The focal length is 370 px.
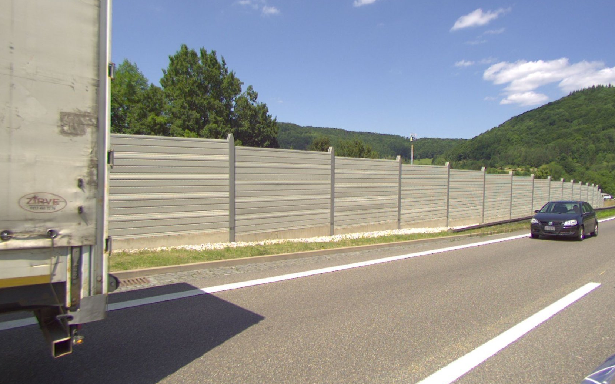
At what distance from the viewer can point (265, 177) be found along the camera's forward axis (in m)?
11.3

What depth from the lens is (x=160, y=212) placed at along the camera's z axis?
31.2ft

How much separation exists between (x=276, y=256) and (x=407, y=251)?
3.92m

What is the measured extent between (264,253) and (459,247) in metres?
6.15

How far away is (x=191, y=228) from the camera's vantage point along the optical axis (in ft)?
32.7

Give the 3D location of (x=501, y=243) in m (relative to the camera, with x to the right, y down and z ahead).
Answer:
(6.39, 1.66, 12.20)

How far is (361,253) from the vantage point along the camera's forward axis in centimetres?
992

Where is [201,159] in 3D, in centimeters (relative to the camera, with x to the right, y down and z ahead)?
(-292, -85, 1004)

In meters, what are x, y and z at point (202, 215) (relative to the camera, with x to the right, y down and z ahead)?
(-2.91, 0.61, 10.12)

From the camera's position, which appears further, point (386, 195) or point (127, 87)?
point (386, 195)

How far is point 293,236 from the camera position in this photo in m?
12.0

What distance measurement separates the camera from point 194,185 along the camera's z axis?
995 centimetres

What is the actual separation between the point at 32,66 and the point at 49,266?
6024 millimetres

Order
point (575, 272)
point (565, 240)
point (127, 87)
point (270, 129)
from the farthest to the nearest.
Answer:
point (270, 129) → point (565, 240) → point (575, 272) → point (127, 87)

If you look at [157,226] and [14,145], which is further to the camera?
[157,226]

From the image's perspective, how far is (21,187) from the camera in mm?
2252

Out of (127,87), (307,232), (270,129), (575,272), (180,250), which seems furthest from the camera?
(270,129)

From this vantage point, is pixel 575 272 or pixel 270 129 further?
pixel 270 129

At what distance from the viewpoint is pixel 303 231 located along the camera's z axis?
1233cm

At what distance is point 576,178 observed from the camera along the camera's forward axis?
34397mm

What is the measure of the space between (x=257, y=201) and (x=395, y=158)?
22.6ft

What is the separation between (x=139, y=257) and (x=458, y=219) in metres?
15.9

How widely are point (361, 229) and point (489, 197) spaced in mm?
10928
